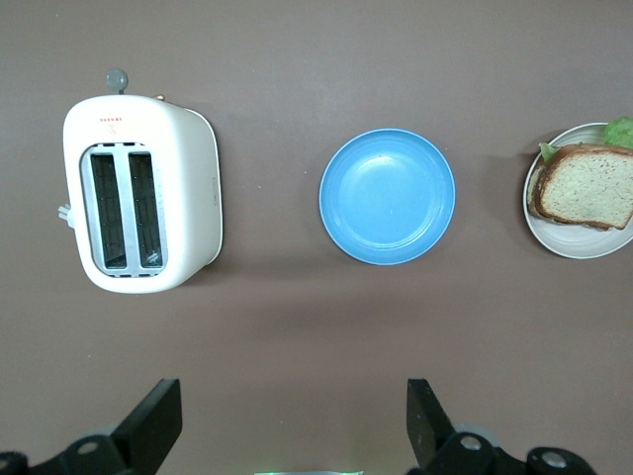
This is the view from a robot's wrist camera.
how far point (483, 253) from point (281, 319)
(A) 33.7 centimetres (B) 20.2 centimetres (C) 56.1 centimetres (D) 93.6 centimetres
A
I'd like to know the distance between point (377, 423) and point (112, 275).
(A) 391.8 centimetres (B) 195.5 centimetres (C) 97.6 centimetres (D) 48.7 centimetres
D
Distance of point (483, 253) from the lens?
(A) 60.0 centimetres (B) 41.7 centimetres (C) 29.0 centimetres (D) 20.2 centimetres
A
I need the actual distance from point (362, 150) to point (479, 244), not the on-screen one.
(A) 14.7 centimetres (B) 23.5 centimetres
B
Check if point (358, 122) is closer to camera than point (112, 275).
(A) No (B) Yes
A
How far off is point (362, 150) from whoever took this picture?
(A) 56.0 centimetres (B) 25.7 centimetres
A
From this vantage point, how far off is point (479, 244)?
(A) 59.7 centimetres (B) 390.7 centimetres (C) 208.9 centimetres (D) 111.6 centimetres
A
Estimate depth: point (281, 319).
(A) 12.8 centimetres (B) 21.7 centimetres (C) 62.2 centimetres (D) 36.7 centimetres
C
